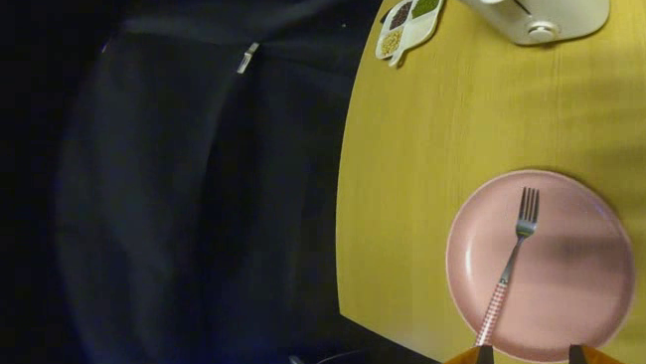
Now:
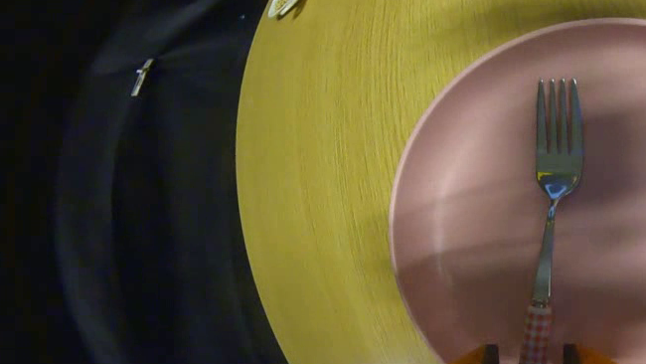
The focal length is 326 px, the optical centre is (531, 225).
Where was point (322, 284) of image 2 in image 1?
[394, 258]
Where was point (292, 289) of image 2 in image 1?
[369, 257]
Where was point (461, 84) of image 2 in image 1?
[489, 185]
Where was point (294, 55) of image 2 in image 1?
[398, 106]
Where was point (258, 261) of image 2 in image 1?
[345, 234]
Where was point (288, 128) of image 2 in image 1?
[391, 159]
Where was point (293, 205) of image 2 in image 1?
[387, 208]
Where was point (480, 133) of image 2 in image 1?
[495, 206]
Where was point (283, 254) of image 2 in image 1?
[370, 234]
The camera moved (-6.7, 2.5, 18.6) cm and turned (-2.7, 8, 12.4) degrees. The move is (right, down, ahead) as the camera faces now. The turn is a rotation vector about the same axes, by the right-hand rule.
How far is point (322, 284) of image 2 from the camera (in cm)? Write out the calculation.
Match in image 1: (394, 258)
Lens distortion: too large to triangulate
Depth ≈ 23.8 cm
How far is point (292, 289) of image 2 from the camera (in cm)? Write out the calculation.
Match in image 1: (369, 257)
Lens distortion: too large to triangulate
Depth ≈ 26.4 cm
